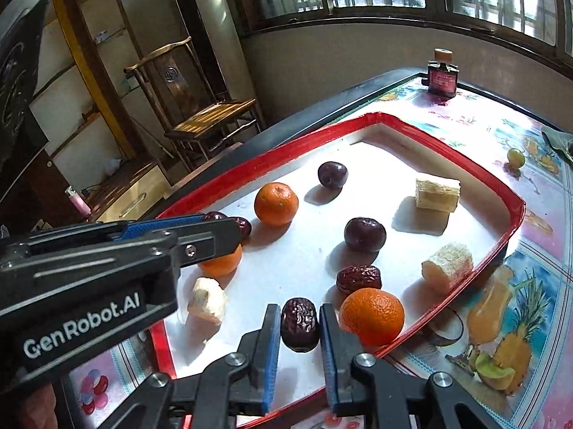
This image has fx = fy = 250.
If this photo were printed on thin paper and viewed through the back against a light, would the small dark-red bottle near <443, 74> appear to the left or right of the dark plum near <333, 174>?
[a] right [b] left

[b]

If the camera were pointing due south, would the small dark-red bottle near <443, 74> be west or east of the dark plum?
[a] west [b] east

[a]

